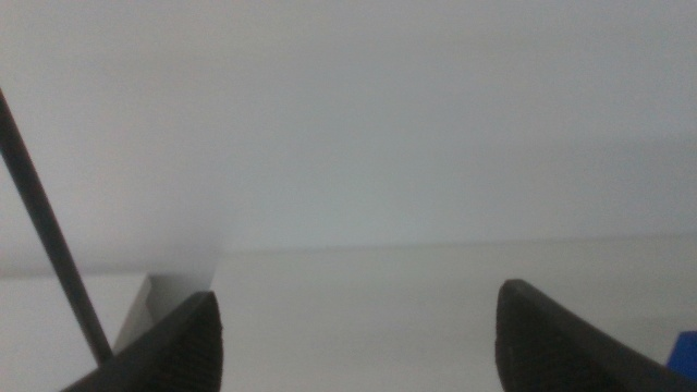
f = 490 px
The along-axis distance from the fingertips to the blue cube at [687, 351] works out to 22.7 cm.
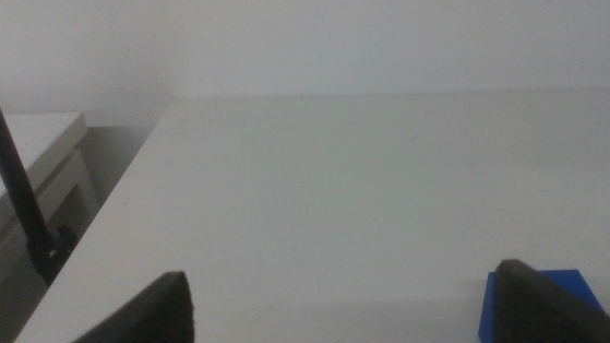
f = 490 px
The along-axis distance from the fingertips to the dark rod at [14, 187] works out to 27.8 cm.
